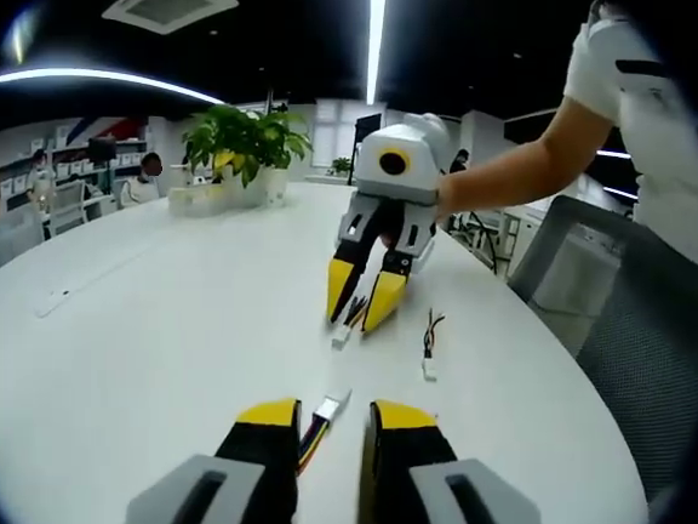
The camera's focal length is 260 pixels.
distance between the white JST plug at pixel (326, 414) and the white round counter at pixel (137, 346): 151 millimeters
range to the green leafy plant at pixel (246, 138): 570 millimeters
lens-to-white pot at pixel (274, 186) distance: 675 millimeters
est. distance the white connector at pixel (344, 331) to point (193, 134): 699 millimeters
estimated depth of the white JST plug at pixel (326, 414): 112 millimeters
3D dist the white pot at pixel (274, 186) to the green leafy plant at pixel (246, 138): 160 millimeters
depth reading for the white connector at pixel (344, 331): 186 millimeters
